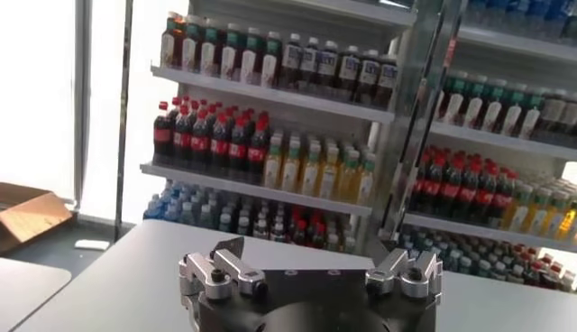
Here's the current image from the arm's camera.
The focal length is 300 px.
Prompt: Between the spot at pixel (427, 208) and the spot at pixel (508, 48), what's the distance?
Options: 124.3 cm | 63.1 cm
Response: 63.1 cm

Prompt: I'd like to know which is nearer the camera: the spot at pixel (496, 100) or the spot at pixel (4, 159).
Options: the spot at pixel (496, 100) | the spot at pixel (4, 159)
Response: the spot at pixel (496, 100)

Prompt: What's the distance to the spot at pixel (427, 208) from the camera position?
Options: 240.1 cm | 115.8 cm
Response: 115.8 cm

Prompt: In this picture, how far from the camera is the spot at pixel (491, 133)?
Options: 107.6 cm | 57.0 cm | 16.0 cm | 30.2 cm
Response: 107.6 cm

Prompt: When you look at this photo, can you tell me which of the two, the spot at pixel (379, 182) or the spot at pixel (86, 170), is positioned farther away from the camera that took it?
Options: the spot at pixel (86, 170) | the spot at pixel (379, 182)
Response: the spot at pixel (86, 170)

